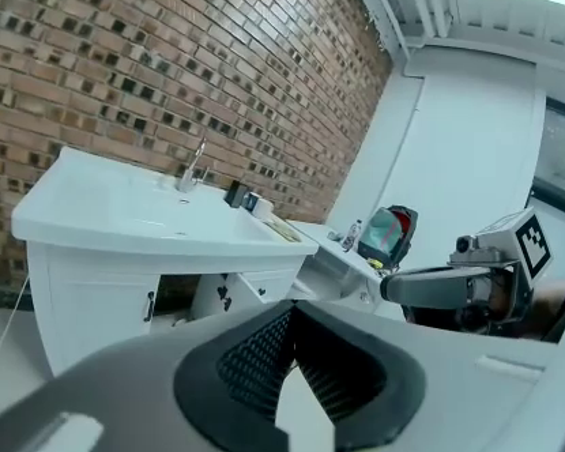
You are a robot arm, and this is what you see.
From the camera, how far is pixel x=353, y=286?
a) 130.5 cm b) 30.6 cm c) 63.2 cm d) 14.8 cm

a)

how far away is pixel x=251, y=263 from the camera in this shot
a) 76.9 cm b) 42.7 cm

a)

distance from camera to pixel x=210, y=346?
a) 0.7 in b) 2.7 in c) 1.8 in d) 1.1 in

b)

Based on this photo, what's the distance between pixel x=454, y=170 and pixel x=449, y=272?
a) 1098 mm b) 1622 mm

b)

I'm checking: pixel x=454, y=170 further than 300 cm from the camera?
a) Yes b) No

b)

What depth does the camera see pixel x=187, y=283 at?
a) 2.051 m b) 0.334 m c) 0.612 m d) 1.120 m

d)

